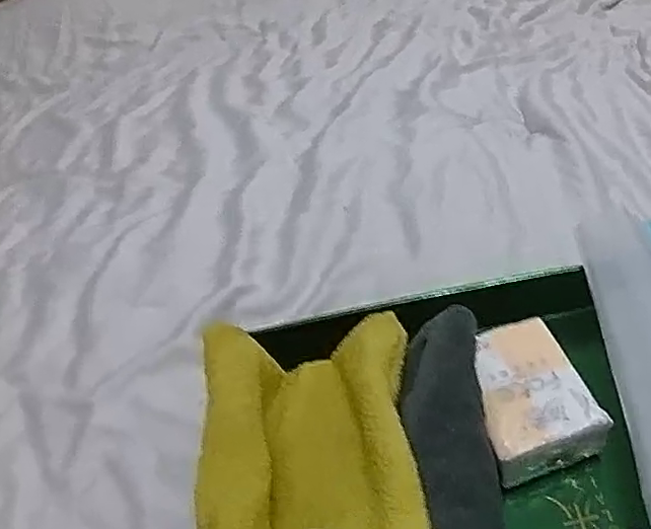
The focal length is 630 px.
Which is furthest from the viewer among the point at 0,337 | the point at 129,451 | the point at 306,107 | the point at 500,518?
the point at 306,107

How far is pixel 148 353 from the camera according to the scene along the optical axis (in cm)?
34.5

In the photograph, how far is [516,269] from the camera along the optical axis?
34.8 centimetres

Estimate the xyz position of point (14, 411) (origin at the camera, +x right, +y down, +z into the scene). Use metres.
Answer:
(-0.191, 0.076, 0.336)

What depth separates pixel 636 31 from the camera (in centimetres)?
67.0

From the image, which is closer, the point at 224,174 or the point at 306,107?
the point at 224,174

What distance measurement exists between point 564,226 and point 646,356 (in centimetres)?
15.0

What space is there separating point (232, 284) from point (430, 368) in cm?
16.6

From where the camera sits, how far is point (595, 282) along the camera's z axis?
0.282 metres

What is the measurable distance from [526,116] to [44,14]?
36.94 inches

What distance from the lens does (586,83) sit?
1.815 feet

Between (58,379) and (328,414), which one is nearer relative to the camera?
(328,414)

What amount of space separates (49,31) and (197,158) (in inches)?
26.49

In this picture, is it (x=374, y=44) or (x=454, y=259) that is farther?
(x=374, y=44)

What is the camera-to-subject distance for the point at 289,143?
1.706 ft

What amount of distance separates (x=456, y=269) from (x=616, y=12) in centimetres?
59.9

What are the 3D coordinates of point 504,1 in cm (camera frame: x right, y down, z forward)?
(22.0, -36.7, 77.5)

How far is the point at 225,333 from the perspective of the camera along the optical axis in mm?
275

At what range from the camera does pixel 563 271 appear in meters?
0.312

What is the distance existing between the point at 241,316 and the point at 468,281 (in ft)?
0.428

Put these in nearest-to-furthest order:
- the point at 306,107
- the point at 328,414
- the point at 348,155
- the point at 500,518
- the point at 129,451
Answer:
1. the point at 500,518
2. the point at 328,414
3. the point at 129,451
4. the point at 348,155
5. the point at 306,107

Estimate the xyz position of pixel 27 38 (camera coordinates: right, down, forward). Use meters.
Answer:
(-0.543, -0.420, 0.976)

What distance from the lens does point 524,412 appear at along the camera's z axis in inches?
9.84
